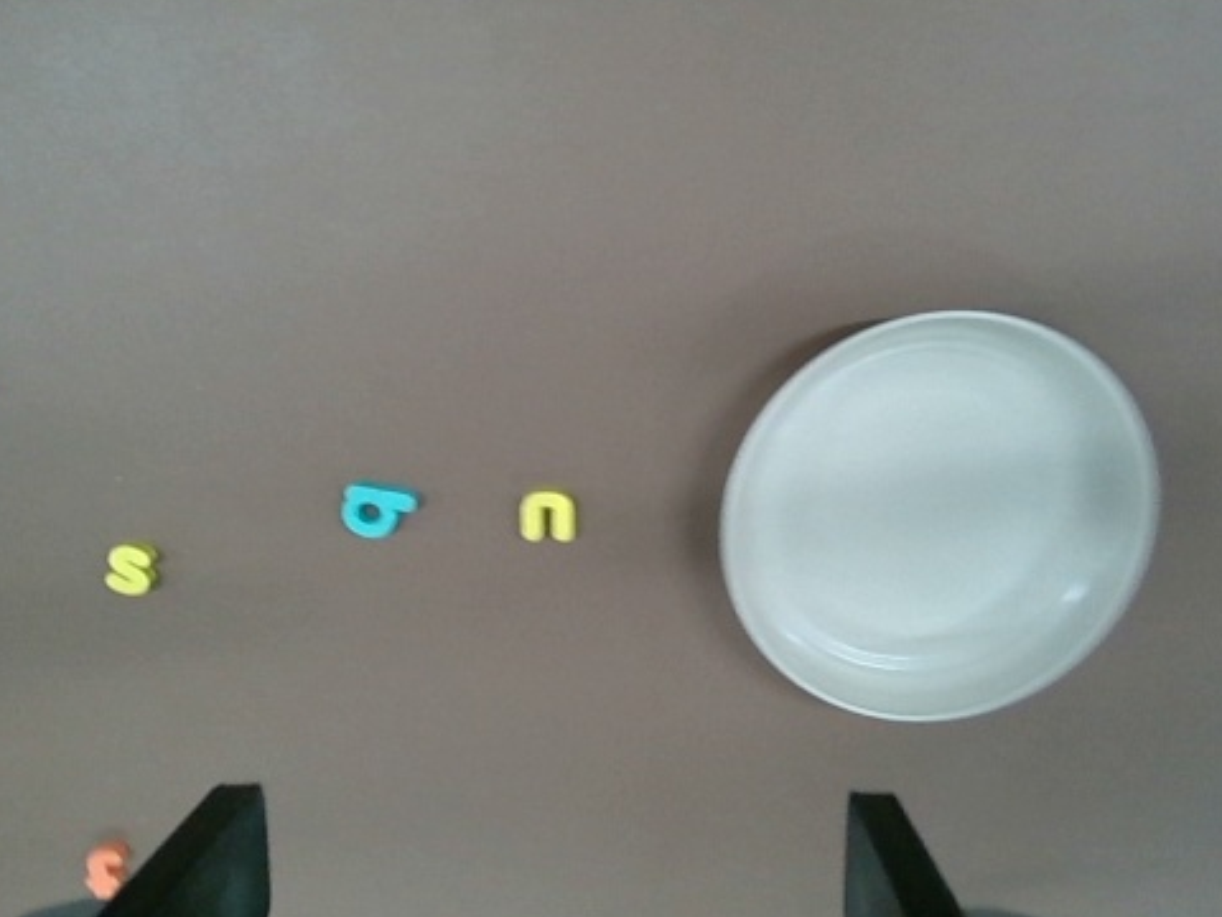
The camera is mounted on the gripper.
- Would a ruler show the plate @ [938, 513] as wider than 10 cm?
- Yes
